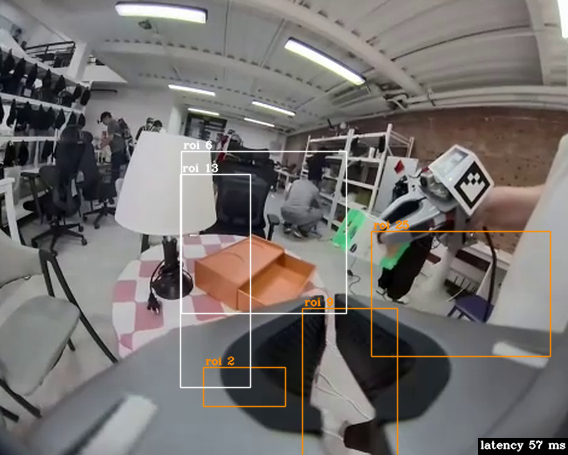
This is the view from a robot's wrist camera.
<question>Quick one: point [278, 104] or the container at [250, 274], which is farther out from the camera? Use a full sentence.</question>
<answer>Ranking the container at [250, 274] and point [278, 104] by depth, the farther comes out as point [278, 104].</answer>
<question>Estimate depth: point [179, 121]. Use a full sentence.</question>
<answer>In camera coordinates, point [179, 121] has a depth of 15.3 ft.</answer>
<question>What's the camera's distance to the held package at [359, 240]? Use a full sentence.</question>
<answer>The camera sees the held package at [359, 240] at a depth of 0.9 ft.</answer>
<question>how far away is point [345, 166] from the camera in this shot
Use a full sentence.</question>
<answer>In camera coordinates, point [345, 166] has a depth of 10.5 ft.</answer>
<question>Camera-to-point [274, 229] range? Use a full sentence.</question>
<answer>The camera sees point [274, 229] at a depth of 9.9 ft.</answer>
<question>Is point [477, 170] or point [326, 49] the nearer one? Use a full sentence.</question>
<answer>Of point [477, 170] and point [326, 49], the one in front from the camera's view is point [477, 170].</answer>
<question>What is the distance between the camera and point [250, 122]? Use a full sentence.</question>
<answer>The depth of point [250, 122] is 16.1 ft.</answer>
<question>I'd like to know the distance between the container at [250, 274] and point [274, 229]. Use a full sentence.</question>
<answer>The straight-line distance between the container at [250, 274] and point [274, 229] is 8.4 ft.</answer>
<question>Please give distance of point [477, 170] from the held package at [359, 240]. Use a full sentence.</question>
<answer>The held package at [359, 240] lies at a distance from point [477, 170] of about 0.7 ft.</answer>
